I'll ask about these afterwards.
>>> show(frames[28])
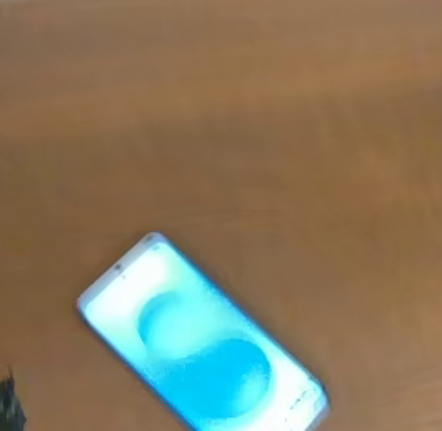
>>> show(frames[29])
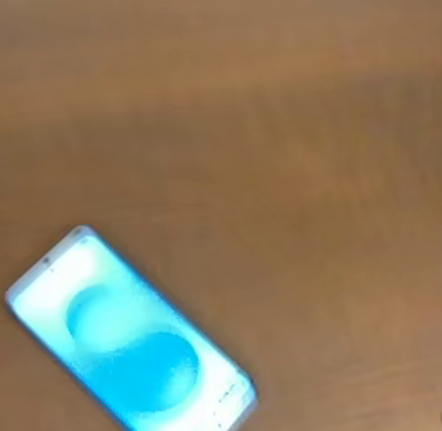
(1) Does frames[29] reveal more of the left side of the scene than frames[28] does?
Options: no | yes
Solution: no
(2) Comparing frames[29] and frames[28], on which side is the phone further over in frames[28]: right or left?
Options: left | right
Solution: right
